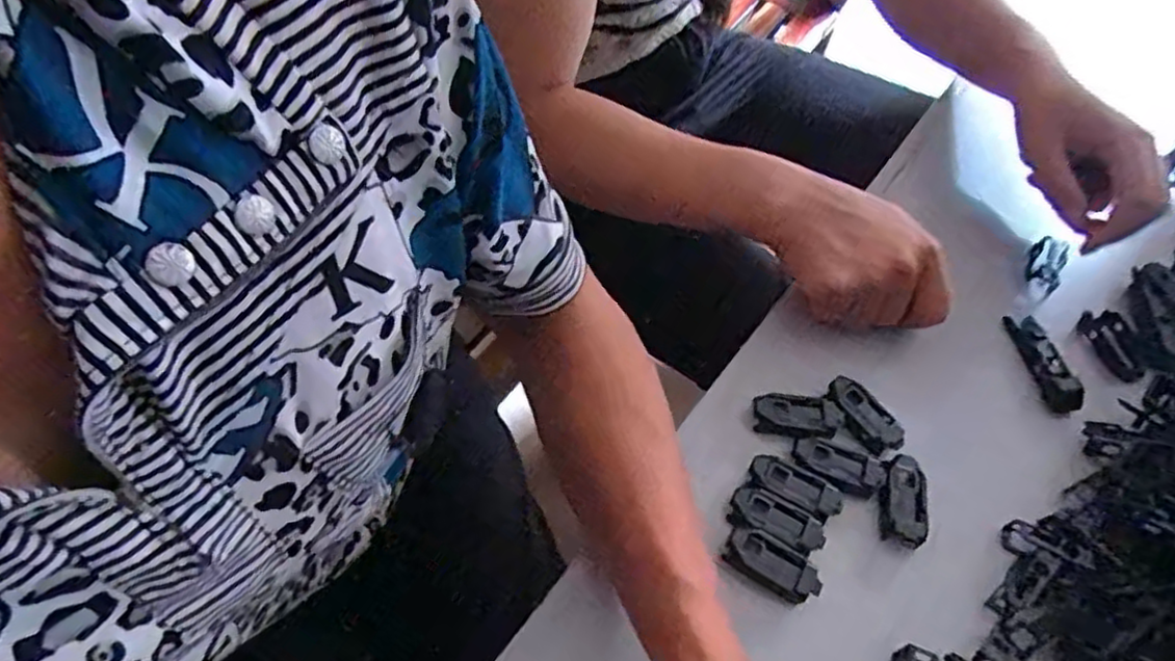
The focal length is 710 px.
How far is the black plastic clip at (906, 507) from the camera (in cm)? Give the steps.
Endpoints: (902, 453), (904, 546)
Physical size: about 5.1 cm
Size in the image = sqrt((904 - 902)^2 + (546 - 453)^2) = 93 px
Depth = focal length * physical size / size in the image = 710 * 5.1 / 93 = 38.9 cm
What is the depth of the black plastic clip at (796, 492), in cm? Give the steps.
Endpoints: (752, 461), (841, 511)
Physical size: about 5.5 cm
Size in the image = sqrt((841 - 752)^2 + (511 - 461)^2) = 102 px
Depth = focal length * physical size / size in the image = 710 * 5.5 / 102 = 38.3 cm
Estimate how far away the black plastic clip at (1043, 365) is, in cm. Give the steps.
Endpoints: (1023, 318), (1073, 412)
Physical size: about 6.6 cm
Size in the image = sqrt((1073 - 1023)^2 + (412 - 318)^2) = 106 px
Depth = focal length * physical size / size in the image = 710 * 6.6 / 106 = 44.2 cm
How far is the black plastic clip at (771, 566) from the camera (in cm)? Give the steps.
Endpoints: (728, 537), (819, 595)
Physical size: about 5.5 cm
Size in the image = sqrt((819 - 728)^2 + (595 - 537)^2) = 108 px
Depth = focal length * physical size / size in the image = 710 * 5.5 / 108 = 36.2 cm
